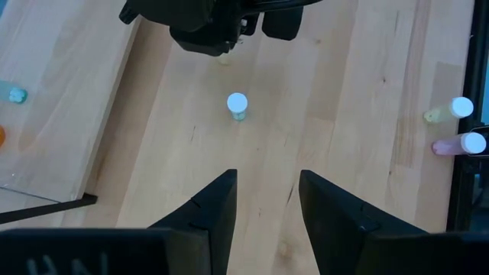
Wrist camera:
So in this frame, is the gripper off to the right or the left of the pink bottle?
left
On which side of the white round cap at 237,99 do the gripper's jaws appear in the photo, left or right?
right
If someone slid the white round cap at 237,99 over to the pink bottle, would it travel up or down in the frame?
down
